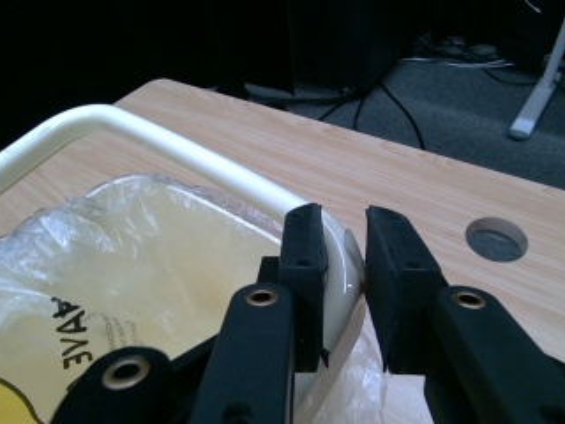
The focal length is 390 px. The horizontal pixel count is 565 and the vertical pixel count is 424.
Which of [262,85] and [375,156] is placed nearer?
[375,156]

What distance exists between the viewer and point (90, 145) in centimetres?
51.6

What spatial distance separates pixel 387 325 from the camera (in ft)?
0.257

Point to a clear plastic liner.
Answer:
[105,257]

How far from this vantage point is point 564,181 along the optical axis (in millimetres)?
1156

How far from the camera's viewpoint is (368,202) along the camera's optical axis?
36.9 centimetres

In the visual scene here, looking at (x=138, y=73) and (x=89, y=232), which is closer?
(x=89, y=232)

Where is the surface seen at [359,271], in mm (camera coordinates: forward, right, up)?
(103, 21, -16)

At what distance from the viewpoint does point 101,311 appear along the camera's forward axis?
19.8 centimetres

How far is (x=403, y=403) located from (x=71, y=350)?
0.644 ft

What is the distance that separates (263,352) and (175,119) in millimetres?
515

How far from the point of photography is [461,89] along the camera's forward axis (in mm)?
1594

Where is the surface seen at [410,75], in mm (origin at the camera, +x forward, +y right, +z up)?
(1727, 592, 632)

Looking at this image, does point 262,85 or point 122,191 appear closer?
point 122,191

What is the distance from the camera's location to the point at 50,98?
993 millimetres

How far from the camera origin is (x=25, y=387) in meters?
0.183

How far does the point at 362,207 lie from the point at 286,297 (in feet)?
1.003

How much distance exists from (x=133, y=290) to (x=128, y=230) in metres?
0.031
